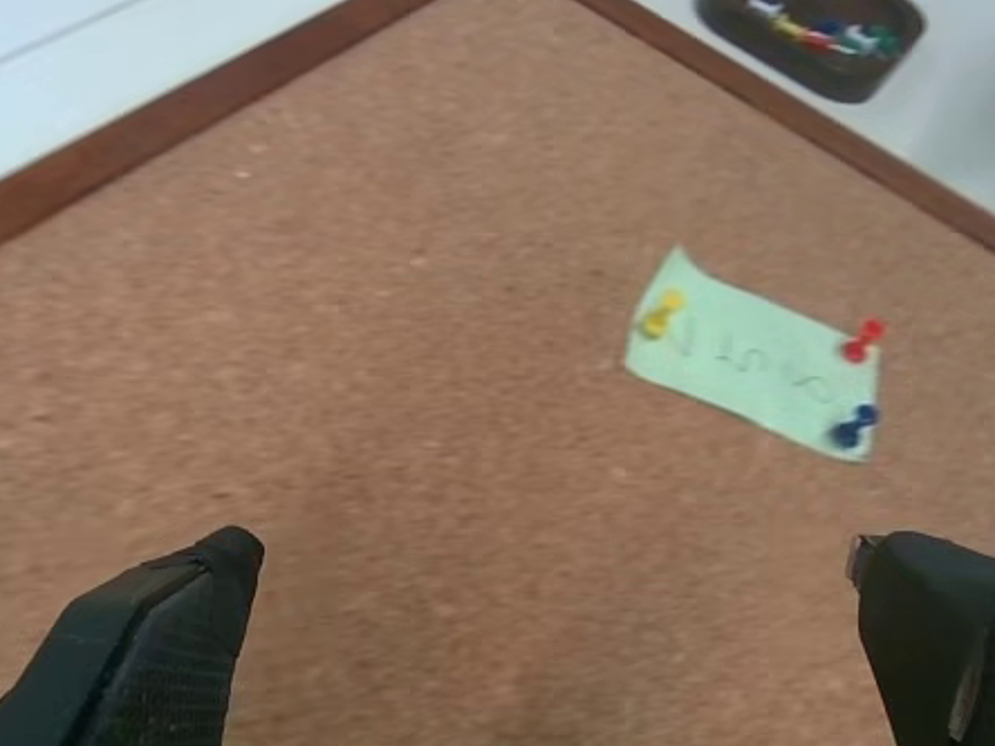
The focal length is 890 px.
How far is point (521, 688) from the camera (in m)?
0.197
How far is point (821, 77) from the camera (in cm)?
36.0
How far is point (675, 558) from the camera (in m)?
0.221
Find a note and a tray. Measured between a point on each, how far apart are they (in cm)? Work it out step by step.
Note: pixel (754, 357), depth: about 26.1 cm
Tray: pixel (810, 19), depth: about 37.2 cm
Gap across the image: about 17.2 cm
Depth gap = 37.2 - 26.1 = 11.1 cm
Distance = sqrt(gap across the image^2 + depth gap^2) = sqrt(17.2^2 + 11.1^2) = 20.5 cm
